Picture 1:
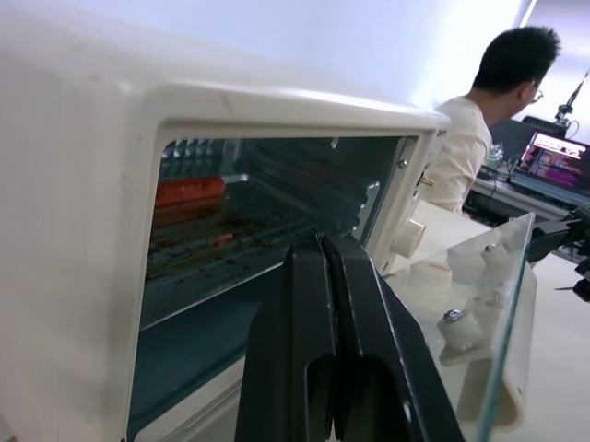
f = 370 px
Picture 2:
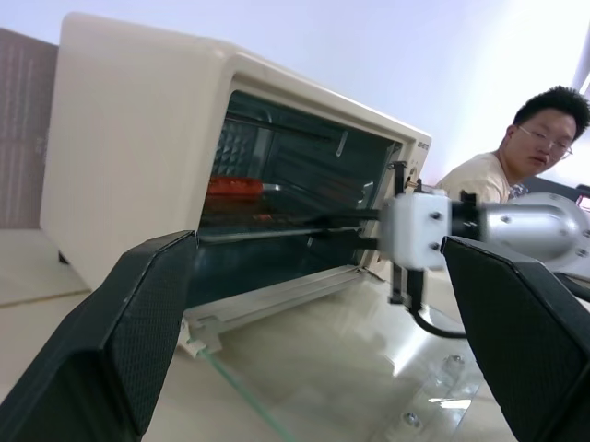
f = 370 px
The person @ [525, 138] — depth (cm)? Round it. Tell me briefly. It's 95 cm away.
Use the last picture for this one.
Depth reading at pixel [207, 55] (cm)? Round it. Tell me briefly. Around 18 cm.
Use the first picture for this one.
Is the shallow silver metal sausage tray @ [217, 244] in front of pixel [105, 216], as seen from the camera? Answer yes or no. No.
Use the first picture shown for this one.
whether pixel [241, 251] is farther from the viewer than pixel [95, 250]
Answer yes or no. Yes.
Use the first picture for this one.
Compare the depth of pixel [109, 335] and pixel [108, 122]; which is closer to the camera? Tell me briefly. I'd say pixel [108, 122].
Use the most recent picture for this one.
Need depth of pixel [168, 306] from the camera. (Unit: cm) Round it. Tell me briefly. Roughly 8 cm from the viewpoint.
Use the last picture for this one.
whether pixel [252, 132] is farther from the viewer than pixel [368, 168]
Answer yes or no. Yes.
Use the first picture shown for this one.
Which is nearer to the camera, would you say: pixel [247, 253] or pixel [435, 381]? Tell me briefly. Closer: pixel [435, 381]
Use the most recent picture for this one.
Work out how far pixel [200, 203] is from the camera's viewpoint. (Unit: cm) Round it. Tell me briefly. About 21 cm.
